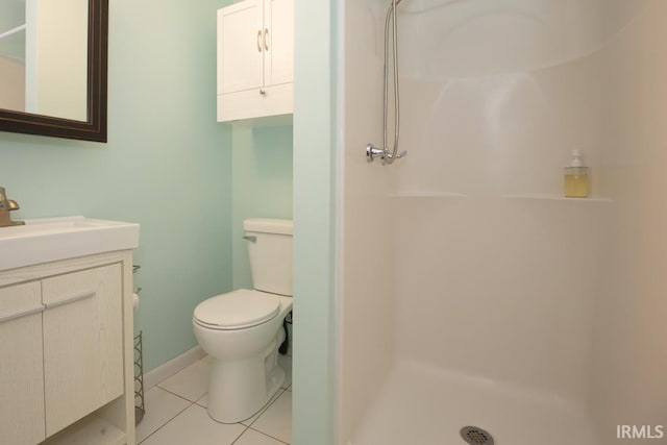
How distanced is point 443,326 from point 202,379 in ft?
4.18

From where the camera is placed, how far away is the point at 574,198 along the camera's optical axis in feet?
4.12

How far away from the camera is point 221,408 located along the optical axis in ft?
4.39

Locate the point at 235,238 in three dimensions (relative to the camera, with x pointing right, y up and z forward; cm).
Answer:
(-64, -10, 201)

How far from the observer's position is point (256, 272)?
171cm

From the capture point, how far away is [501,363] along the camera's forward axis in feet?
4.84

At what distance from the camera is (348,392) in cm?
107

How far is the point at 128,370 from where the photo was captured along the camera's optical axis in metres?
1.09

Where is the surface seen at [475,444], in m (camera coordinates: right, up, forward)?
(0.51, -0.80, 1.12)

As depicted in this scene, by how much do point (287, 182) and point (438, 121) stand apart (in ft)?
2.89

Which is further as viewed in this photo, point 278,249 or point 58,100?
point 278,249

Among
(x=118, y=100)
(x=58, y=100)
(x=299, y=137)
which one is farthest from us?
(x=118, y=100)

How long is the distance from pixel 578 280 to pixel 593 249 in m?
0.15

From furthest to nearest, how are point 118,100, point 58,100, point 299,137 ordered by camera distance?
point 118,100, point 58,100, point 299,137

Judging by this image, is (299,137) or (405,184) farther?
(405,184)

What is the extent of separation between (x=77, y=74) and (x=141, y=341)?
115cm

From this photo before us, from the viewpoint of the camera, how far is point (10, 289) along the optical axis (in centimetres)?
79

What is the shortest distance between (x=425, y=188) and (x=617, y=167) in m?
0.73

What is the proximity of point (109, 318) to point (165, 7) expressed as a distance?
147 centimetres

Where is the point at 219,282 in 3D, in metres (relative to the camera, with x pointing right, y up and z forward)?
(-0.71, -0.38, 1.94)

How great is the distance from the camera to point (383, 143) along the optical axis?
4.42 feet

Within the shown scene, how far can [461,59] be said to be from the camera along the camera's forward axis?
4.92 feet

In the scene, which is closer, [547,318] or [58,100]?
[58,100]
